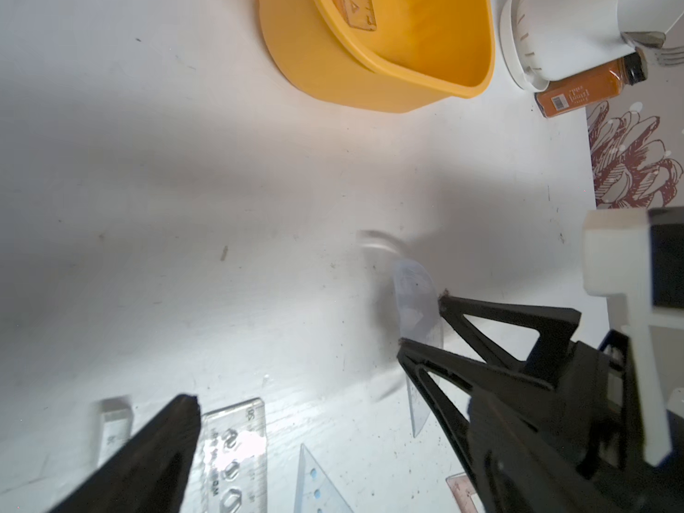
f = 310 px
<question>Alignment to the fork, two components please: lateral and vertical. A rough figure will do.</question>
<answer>Right: 29 centimetres, up: 10 centimetres</answer>
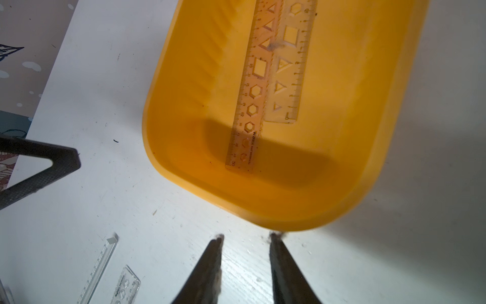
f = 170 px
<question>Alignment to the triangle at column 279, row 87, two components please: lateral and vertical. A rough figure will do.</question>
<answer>Right: 3 centimetres, up: 7 centimetres</answer>
